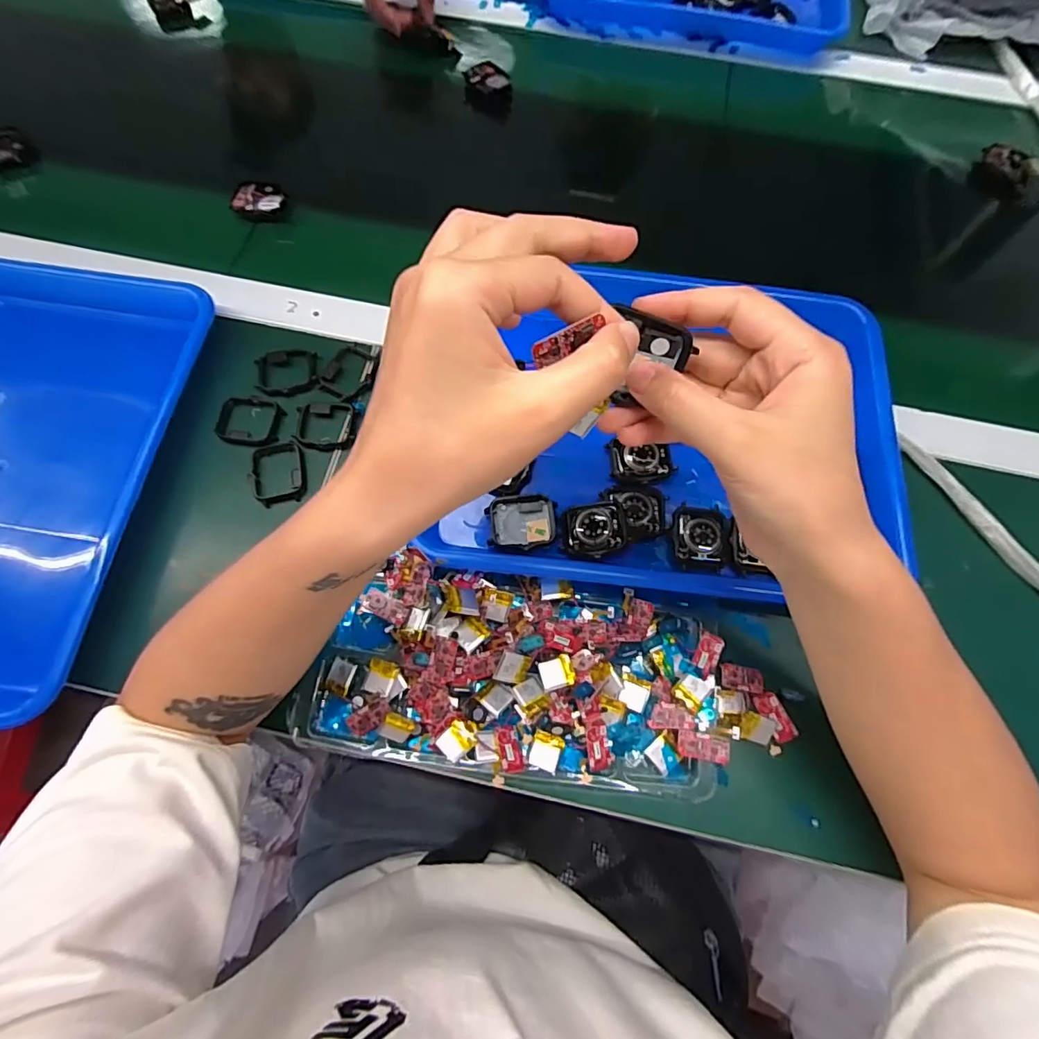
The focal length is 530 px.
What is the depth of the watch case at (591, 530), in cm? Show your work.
Opposite edges: (564, 530), (626, 530)
Physical size ≈ 4.1 cm
Size in pixels = 626 − 564 = 62 px
Depth = focal length × physical size / size in pixels = 530 × 4.1 / 62 = 35.0 cm
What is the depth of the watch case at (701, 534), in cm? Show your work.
Opposite edges: (700, 508), (701, 569)
Physical size ≈ 4.1 cm
Size in pixels = √((701 − 700)² + (569 − 508)²) = 61 px
Depth = focal length × physical size / size in pixels = 530 × 4.1 / 61 = 35.6 cm
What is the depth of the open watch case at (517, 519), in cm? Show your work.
Opposite edges: (488, 522), (555, 522)
Physical size ≈ 4.5 cm
Size in pixels = 555 − 488 = 67 px
Depth = focal length × physical size / size in pixels = 530 × 4.5 / 67 = 35.6 cm
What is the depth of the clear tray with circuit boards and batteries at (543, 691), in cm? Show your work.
Opposite edges: (329, 645), (799, 736)
Physical size ≈ 30.3 cm
Size in pixels = √((799 − 329)² + (736 − 645)²) = 479 px
Depth = focal length × physical size / size in pixels = 530 × 30.3 / 479 = 33.5 cm
